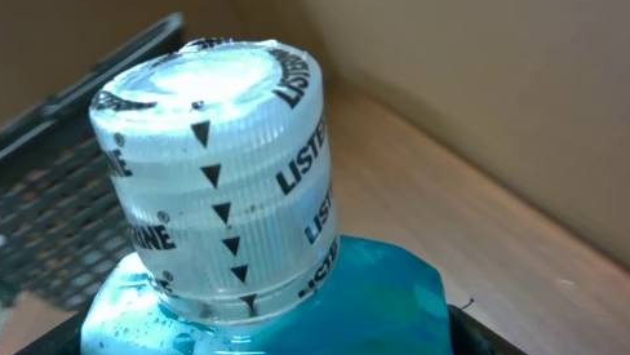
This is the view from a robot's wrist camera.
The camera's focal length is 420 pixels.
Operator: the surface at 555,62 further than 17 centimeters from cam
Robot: yes
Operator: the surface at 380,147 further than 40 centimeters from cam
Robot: yes
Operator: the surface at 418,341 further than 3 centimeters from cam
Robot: yes
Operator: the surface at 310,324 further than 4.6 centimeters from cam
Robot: yes
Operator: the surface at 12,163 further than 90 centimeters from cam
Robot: no
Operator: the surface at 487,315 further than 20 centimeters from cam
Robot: yes
